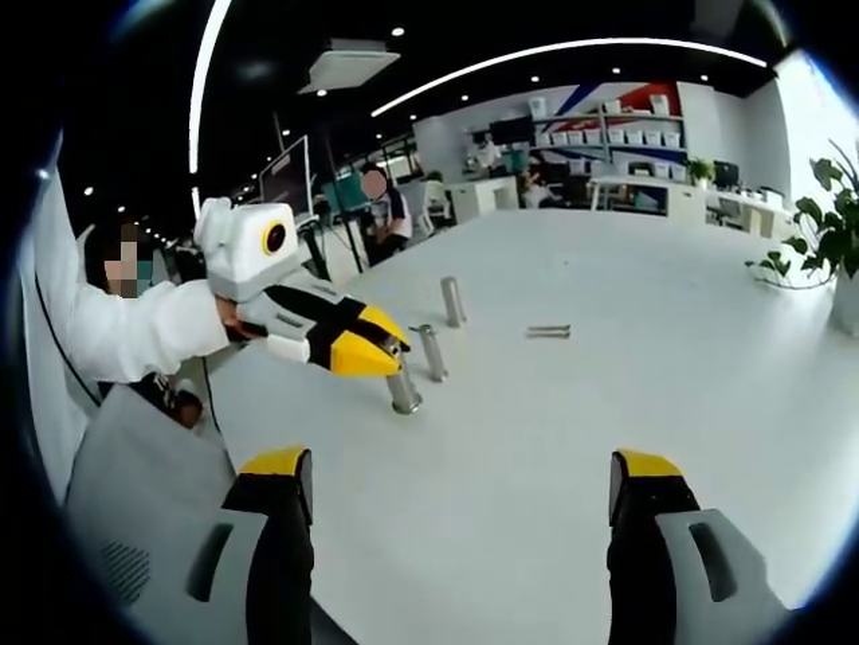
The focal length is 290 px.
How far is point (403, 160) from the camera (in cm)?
507.5
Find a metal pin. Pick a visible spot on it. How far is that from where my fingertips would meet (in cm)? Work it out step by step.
Where the fingertips would meet: pixel (454, 459), depth ≈ 12.5 cm
Metal pin: pixel (448, 285), depth ≈ 35.3 cm
Ahead = object depth − fingertip depth = 35.3 − 12.5 = 22.8 cm
Right of the fingertips ≈ -0.1 cm
Down from the fingertips ≈ -11.6 cm
Total distance = √(ahead² + right² + down²) = √(22.8² + (-0.1)² + (-11.6)²) = 25.6 cm
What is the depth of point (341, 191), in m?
1.67
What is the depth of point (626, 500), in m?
0.07
